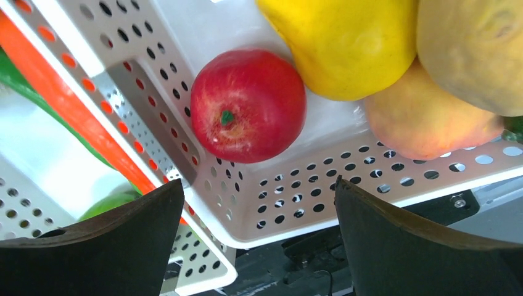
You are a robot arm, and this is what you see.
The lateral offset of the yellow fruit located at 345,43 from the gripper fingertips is 0.042m right.
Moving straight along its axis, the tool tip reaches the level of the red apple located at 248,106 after 0.032m.
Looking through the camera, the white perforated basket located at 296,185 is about 0.219m away.
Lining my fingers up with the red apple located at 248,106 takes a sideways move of 0.005m left.
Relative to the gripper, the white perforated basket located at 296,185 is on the right.
